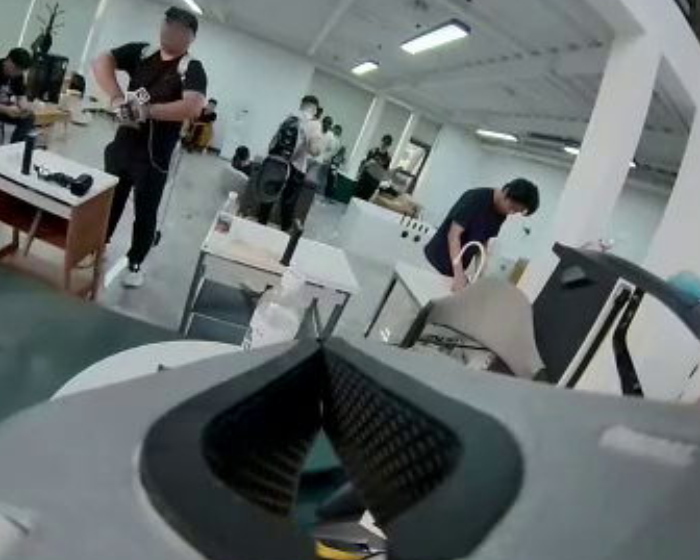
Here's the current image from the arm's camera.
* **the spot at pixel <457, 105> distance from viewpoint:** 3.97 m
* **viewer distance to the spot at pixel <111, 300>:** 1.65 m
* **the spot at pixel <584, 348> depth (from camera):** 1.09 m
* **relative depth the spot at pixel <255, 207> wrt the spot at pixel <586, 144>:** 1.69 m
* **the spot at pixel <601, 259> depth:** 1.13 m
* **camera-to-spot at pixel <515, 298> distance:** 1.28 m
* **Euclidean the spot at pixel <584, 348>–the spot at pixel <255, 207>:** 3.04 m
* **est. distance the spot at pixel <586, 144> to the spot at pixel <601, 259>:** 0.89 m
